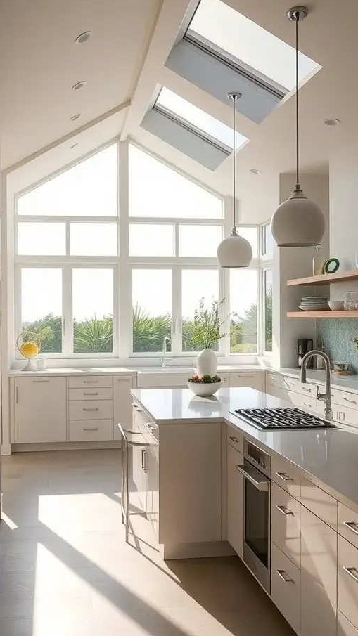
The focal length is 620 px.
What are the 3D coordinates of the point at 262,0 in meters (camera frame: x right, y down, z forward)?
(0.51, -1.92, 3.77)

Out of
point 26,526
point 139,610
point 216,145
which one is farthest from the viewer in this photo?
point 216,145

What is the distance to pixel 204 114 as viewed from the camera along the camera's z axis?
6.20m

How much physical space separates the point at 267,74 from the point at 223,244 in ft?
5.51

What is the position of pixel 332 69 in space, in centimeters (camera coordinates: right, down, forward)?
(104, -169, 422)

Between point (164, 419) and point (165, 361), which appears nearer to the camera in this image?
point (164, 419)

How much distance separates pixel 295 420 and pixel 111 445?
3.98 meters

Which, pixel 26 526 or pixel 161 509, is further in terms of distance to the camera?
pixel 26 526

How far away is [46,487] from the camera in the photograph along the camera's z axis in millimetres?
5227

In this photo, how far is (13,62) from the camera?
3.96 m

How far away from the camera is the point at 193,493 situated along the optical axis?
3.53 m

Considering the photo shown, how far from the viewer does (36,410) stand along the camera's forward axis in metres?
6.61

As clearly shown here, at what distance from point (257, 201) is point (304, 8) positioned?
344 cm

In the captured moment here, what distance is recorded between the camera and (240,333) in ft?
25.5

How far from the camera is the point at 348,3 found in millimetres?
3560

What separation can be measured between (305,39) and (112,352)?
444cm

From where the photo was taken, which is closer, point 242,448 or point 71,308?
point 242,448

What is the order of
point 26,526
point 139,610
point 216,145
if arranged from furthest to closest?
point 216,145
point 26,526
point 139,610

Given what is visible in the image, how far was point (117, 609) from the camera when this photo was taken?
118 inches

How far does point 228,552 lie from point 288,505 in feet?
4.40

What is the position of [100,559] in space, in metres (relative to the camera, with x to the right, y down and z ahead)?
(-0.46, 1.43, 3.63)

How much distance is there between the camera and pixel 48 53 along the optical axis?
13.8 ft

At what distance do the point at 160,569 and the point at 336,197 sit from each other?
3.71 metres
